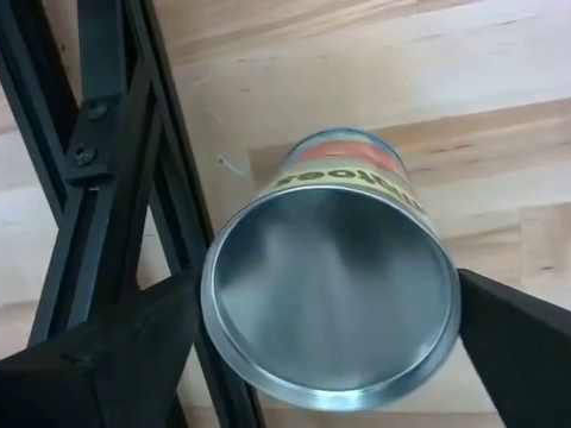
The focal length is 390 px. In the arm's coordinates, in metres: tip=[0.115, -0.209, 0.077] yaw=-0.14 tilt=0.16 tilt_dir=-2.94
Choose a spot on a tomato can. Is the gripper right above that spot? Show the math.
Tomato can: at (330, 302)
Going straight down, the gripper lands at: (327, 277)
Gap right in the picture: about 0.001 m
Gap up in the picture: about -0.008 m
Picture right, in the arm's axes = (cos(yaw), sin(yaw)) = (cos(-0.14), sin(-0.14)) = (0.990, -0.140)
Picture up, in the arm's axes = (-sin(yaw), cos(yaw)) = (0.140, 0.990)
Move = gap right * picture right + gap up * picture up = 0.001 * (0.990, -0.140) + (-0.008) * (0.140, 0.990) = (0.000, -0.008) m
New position = tip + move = (0.115, -0.209) + (0.000, -0.008) = (0.115, -0.217) m
Distance to move = sqrt(0.000^2 + (-0.008)^2) = 0.008 m
Lined up (within 0.02 m)? 0.008 < 0.02, so yes
